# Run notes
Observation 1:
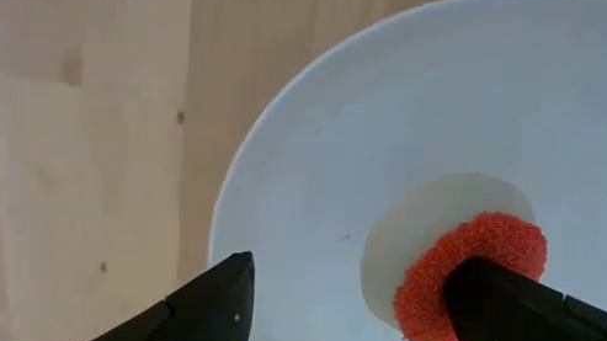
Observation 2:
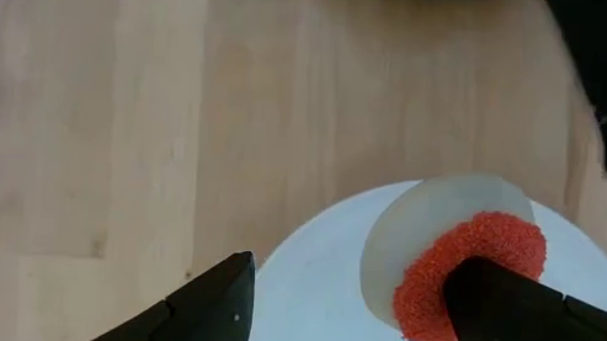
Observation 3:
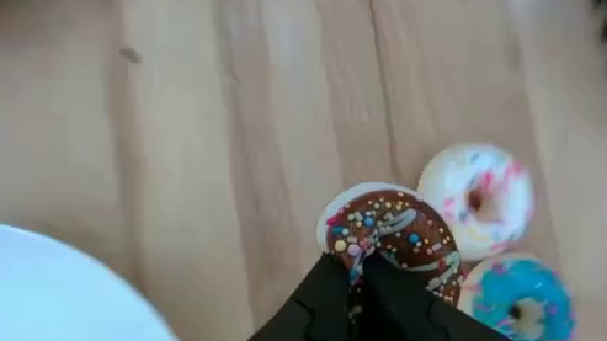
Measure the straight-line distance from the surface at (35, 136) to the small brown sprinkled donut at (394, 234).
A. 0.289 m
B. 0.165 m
B. 0.165 m
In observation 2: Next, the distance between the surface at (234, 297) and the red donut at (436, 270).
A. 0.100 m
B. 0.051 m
B. 0.051 m
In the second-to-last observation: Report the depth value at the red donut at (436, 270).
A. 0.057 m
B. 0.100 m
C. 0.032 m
B. 0.100 m
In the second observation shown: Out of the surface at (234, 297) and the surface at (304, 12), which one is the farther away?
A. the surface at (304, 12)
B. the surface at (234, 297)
A. the surface at (304, 12)
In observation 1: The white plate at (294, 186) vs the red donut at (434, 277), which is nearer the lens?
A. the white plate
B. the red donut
B. the red donut
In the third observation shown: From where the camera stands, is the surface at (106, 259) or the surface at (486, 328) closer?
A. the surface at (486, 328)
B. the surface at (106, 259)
A. the surface at (486, 328)
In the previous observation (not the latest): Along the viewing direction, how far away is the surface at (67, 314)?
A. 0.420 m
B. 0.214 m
B. 0.214 m
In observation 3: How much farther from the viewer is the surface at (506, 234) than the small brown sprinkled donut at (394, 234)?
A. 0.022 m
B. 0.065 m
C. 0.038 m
B. 0.065 m
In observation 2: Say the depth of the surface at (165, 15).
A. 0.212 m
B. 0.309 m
A. 0.212 m
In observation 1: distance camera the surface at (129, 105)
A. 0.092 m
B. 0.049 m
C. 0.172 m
C. 0.172 m
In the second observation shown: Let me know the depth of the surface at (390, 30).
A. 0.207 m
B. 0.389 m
A. 0.207 m
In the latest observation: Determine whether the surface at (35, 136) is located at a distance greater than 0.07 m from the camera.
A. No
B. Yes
B. Yes
